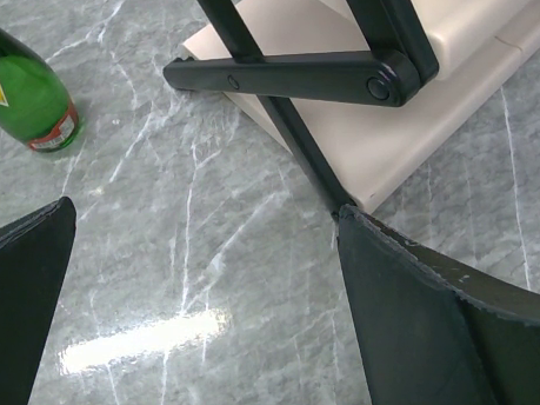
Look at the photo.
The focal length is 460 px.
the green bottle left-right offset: left: 0.17 m
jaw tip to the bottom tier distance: 0.29 m
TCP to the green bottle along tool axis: 0.20 m
